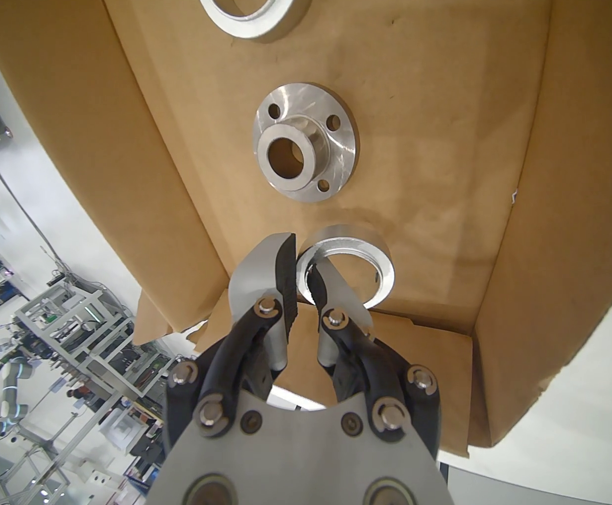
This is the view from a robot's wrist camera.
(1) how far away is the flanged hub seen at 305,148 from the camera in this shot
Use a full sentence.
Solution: The depth of the flanged hub seen at 305,148 is 0.100 meters.
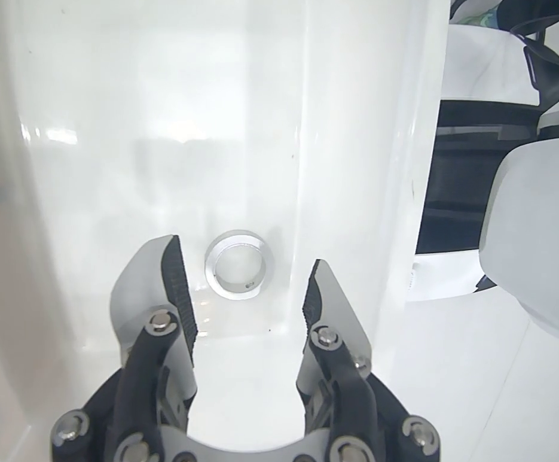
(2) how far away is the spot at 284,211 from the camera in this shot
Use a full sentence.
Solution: The depth of the spot at 284,211 is 0.209 meters.
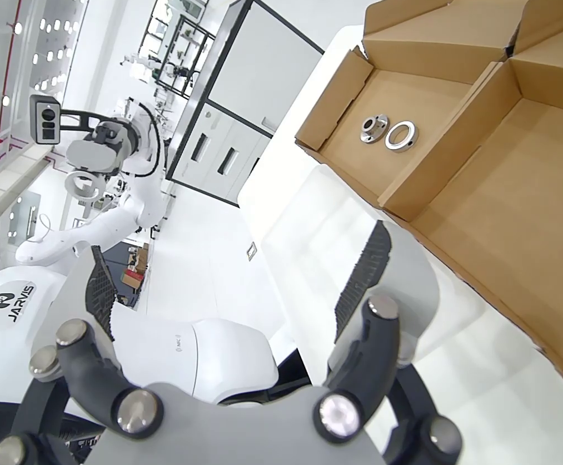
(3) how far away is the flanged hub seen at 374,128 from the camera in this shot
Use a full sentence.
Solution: The depth of the flanged hub seen at 374,128 is 0.513 meters.
